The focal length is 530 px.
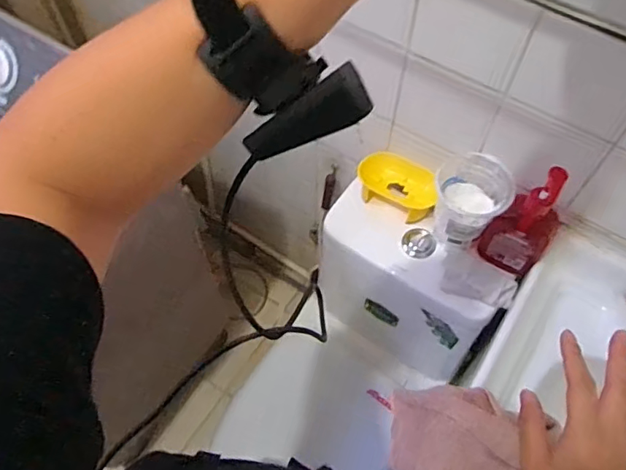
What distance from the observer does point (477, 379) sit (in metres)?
0.774

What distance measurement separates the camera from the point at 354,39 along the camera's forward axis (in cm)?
81.1

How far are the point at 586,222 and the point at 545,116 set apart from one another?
21.5 centimetres

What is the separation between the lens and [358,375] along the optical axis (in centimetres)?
111.1

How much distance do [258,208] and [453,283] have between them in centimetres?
89.5

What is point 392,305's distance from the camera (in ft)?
3.636

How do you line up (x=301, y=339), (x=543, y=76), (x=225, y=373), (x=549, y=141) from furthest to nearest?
(x=225, y=373)
(x=301, y=339)
(x=549, y=141)
(x=543, y=76)

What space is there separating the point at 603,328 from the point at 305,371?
0.579m

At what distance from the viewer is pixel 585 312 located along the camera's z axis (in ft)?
2.882

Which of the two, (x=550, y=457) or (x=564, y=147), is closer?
(x=550, y=457)

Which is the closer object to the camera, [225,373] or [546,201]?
[546,201]

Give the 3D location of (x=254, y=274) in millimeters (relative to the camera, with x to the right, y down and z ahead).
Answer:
(-189, 127, 1730)

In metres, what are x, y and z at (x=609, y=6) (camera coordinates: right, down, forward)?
(0.320, -0.246, 0.572)

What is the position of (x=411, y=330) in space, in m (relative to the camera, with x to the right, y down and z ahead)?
(0.205, 0.199, 1.101)

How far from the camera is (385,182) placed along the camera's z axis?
38.52 inches

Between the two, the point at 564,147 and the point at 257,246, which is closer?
the point at 564,147

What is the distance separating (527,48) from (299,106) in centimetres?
51.0

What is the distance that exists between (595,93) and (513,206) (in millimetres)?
206

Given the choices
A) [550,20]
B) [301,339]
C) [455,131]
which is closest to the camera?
[550,20]

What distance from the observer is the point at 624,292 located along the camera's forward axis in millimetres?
848

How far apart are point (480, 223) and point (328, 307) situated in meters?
0.435

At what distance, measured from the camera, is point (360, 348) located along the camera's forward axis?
3.678ft

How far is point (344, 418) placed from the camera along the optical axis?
1095 millimetres
